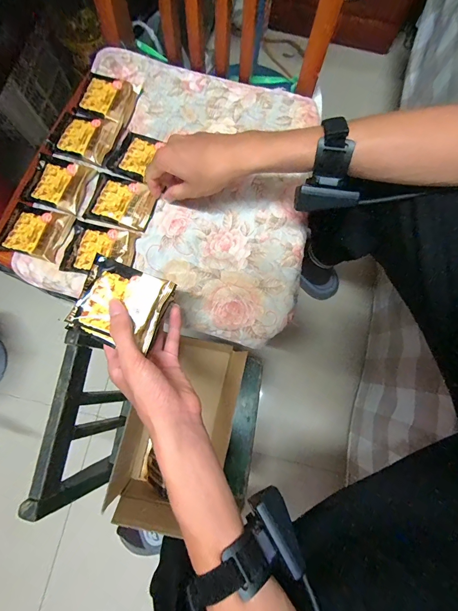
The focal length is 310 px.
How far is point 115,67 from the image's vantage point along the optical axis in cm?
51.5

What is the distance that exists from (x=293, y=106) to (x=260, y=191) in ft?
0.533

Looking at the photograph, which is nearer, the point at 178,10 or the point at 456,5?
the point at 178,10

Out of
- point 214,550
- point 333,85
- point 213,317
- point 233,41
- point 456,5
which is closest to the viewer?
point 214,550

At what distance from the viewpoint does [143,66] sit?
51.7 cm

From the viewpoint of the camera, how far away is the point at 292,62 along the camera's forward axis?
3.564 ft

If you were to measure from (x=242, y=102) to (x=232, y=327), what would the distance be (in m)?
0.369

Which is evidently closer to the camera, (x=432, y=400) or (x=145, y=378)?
(x=145, y=378)

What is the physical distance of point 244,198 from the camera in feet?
1.550

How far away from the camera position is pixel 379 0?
37.94 inches

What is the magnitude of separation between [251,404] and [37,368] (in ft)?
1.969

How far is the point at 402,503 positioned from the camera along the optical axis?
420 millimetres

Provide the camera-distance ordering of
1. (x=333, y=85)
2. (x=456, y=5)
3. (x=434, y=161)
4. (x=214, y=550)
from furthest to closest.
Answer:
(x=333, y=85) → (x=456, y=5) → (x=434, y=161) → (x=214, y=550)

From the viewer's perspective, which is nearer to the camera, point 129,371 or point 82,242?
point 129,371

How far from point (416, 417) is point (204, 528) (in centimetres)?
44.3

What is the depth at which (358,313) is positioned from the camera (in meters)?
0.890

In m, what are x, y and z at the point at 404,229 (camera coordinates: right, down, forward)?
(0.255, -0.111, 0.453)

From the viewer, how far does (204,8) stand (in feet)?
1.493

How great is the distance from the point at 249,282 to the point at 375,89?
4.130 ft

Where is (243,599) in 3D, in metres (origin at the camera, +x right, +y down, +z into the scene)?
(0.011, 0.225, 0.238)

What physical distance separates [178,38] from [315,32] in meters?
0.216

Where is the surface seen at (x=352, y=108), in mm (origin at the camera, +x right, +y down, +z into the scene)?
(512, -818, 1289)

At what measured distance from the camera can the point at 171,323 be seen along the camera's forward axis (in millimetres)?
357
